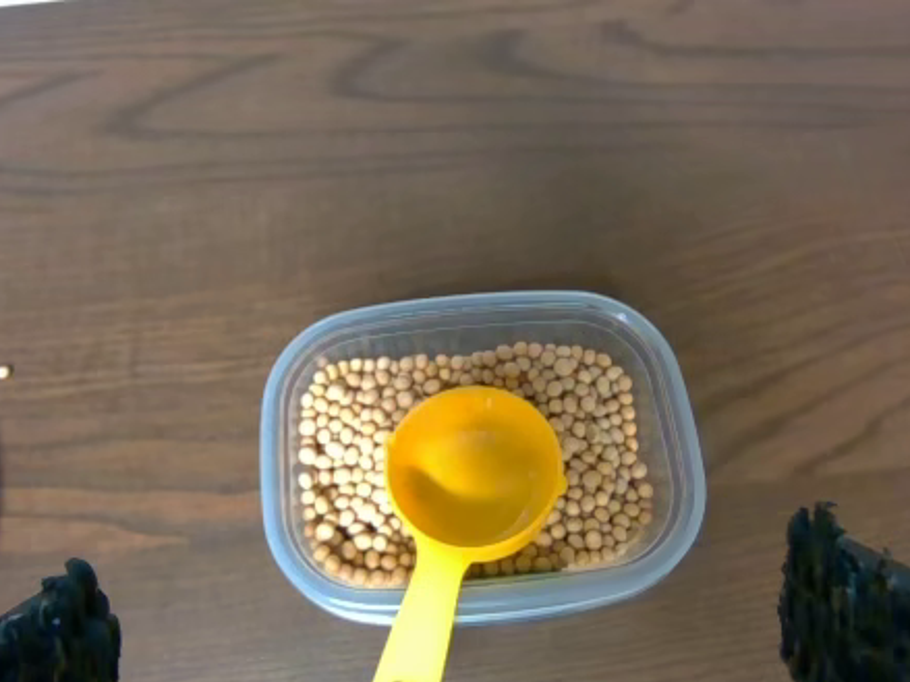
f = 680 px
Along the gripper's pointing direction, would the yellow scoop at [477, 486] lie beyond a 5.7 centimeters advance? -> Yes
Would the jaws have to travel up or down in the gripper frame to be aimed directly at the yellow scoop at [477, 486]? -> down
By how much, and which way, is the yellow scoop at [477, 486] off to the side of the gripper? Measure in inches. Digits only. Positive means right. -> 0.8
